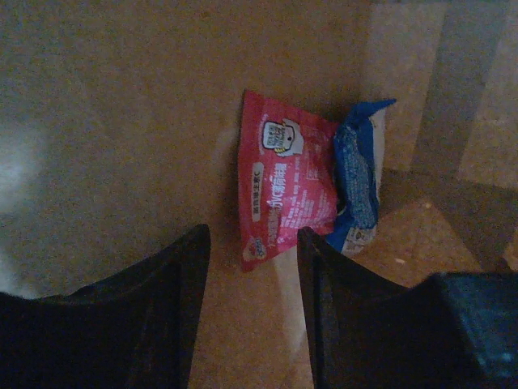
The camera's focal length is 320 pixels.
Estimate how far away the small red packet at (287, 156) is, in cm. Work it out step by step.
Actual span ~ 8.8 cm
Edges: (286, 249), (288, 105)
Span in the image = sqrt((288 - 286)**2 + (249 - 105)**2) = 144 px
Depth = focal length * actual span / span in the image = 320 * 8.8 / 144 = 19.6 cm
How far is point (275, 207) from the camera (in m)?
0.181
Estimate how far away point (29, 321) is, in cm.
4.1
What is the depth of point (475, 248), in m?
0.254
